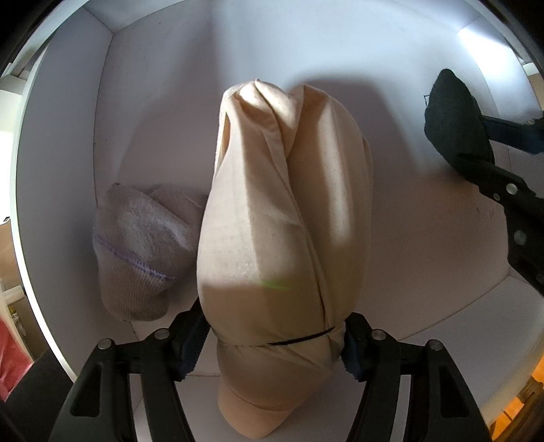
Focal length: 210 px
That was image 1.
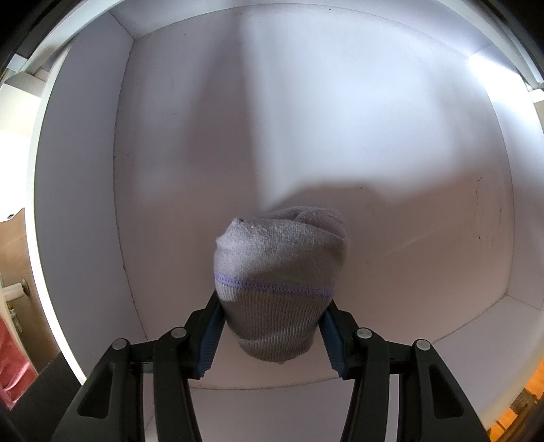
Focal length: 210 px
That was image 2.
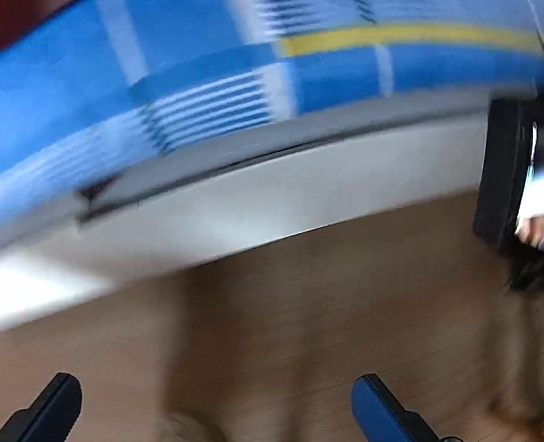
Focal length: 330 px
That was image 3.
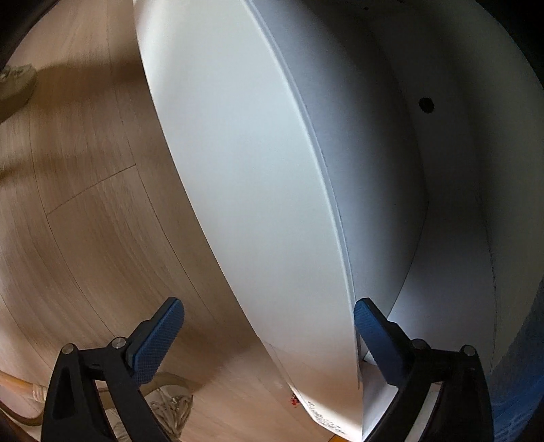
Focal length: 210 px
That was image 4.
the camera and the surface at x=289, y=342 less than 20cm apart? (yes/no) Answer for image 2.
Yes
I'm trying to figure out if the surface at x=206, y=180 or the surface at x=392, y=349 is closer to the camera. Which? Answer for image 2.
surface at x=392, y=349
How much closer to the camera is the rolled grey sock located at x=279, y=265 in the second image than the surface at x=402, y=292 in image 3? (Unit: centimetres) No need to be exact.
36
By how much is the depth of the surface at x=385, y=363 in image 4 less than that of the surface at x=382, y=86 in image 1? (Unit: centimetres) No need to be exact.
9
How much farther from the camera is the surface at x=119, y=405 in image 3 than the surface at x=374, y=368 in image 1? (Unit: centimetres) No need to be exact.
37
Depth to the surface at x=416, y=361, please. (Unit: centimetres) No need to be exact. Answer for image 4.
5
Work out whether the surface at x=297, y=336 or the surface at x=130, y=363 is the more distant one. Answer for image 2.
surface at x=297, y=336
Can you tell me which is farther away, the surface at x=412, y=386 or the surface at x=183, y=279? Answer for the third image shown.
surface at x=183, y=279
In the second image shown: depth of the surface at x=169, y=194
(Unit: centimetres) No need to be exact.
13
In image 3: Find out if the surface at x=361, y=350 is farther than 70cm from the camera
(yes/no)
No
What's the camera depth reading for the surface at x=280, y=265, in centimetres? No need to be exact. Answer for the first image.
7
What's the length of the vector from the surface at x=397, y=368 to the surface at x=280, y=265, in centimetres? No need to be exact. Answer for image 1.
6
